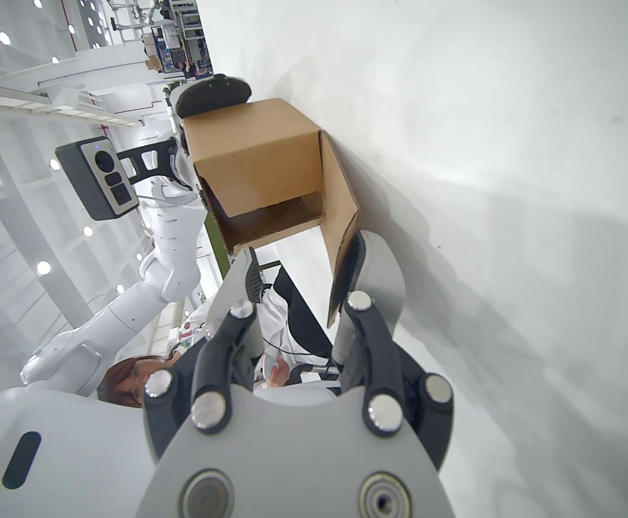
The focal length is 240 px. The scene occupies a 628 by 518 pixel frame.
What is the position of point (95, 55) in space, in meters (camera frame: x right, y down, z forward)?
(-4.134, -3.751, 4.038)

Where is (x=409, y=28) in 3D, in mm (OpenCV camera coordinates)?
(30, -65, 63)

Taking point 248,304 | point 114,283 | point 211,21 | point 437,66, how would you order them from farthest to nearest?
point 114,283
point 211,21
point 248,304
point 437,66

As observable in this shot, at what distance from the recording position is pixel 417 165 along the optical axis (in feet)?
0.26

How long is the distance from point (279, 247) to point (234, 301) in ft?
1.16

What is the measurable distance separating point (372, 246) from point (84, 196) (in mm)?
233

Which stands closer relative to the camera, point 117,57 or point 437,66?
point 437,66

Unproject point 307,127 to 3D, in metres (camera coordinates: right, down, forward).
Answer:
(0.000, -0.073, 0.138)

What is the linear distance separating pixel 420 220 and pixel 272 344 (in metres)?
0.85

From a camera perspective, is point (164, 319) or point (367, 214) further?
point (164, 319)

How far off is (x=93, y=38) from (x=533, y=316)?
7.79 metres

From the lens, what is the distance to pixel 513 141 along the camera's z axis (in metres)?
0.05

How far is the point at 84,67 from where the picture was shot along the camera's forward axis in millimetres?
4050

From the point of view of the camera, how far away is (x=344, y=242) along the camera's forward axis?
110 mm

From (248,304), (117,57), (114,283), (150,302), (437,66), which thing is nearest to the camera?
(437,66)

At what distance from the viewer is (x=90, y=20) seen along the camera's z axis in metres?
4.21

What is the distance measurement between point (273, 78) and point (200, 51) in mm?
5915

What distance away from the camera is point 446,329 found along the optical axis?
0.09 m

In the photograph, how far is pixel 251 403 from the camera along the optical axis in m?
0.06

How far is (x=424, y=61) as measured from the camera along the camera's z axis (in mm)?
63

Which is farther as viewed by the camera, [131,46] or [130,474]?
[131,46]

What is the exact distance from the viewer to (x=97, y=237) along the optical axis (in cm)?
510.1

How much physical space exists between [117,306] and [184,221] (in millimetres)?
264
